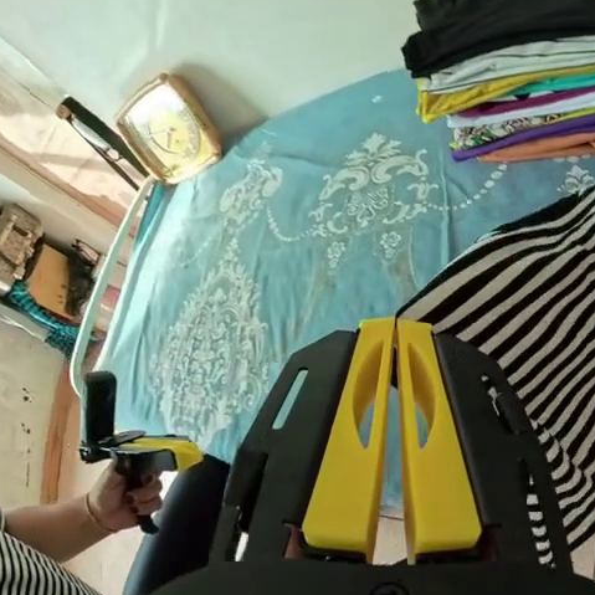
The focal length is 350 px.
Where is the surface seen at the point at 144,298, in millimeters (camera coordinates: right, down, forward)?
(-542, -4, 1203)

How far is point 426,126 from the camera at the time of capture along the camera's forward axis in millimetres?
724

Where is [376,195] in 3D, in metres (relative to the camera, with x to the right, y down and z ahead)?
(0.163, -0.221, 0.722)

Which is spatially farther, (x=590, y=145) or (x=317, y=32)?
(x=317, y=32)

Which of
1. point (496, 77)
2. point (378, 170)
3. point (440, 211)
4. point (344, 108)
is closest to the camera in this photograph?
point (496, 77)

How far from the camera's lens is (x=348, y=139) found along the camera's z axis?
87.5 cm

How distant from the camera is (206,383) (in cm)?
79.5

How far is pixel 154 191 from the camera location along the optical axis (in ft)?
4.931

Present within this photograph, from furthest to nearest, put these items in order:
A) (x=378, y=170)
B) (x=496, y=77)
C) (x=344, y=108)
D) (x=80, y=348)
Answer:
(x=80, y=348) > (x=344, y=108) > (x=378, y=170) > (x=496, y=77)

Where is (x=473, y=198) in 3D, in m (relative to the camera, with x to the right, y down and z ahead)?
(0.312, -0.190, 0.567)

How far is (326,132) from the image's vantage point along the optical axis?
37.51 inches

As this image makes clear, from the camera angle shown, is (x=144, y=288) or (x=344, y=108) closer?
(x=344, y=108)

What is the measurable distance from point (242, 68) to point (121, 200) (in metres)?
1.408

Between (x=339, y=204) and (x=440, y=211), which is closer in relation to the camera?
(x=440, y=211)

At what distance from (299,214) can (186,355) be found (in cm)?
45.5

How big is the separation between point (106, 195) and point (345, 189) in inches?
77.04

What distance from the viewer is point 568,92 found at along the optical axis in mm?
382

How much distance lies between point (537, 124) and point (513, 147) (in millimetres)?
64

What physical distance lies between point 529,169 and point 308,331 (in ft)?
1.698

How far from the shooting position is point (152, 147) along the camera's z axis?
1388 millimetres

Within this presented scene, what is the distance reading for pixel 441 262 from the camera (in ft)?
1.802

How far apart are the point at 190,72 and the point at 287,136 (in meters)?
0.455

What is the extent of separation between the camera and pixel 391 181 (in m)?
0.714
